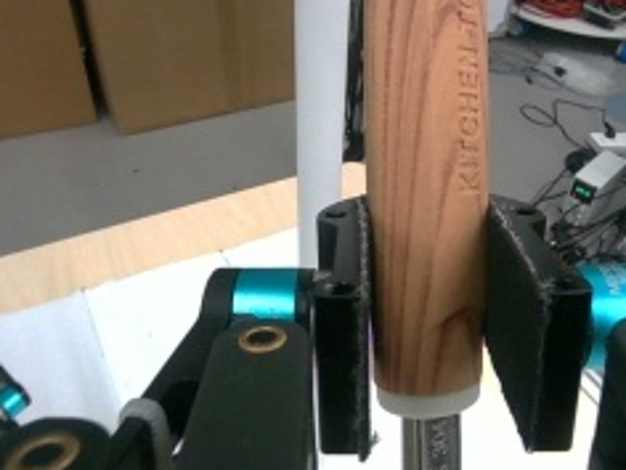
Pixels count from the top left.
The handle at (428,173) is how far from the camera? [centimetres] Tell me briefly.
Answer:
Close to 9.4 cm.
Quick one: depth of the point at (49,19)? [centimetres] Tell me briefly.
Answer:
Estimated at 166.8 cm.
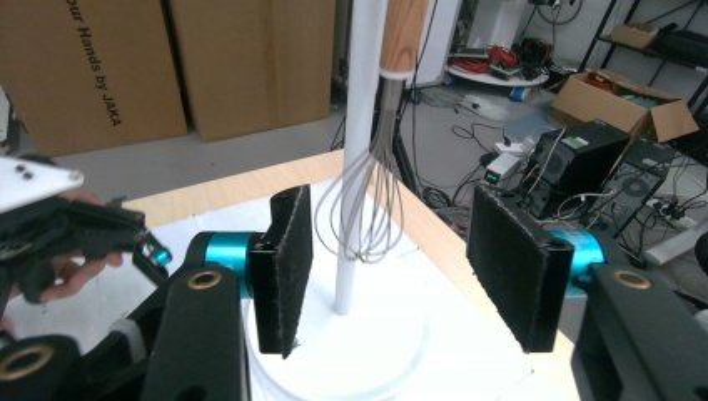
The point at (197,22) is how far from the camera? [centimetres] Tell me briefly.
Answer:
Close to 151.0 cm.
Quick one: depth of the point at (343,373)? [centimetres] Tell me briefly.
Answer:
Estimated at 35.7 cm.
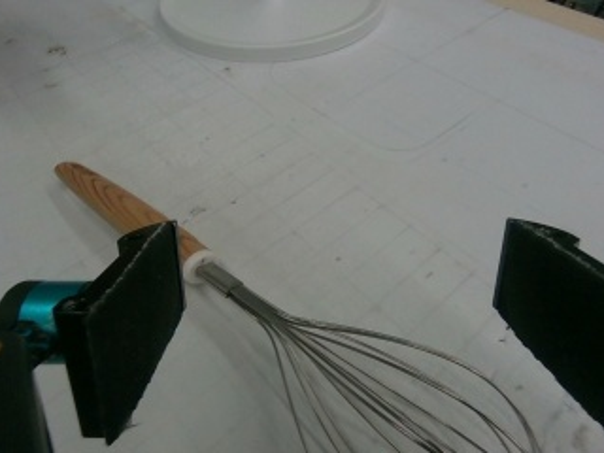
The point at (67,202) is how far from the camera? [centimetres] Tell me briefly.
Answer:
Close to 23.5 cm.
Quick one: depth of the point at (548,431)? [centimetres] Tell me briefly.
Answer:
Estimated at 15.5 cm.
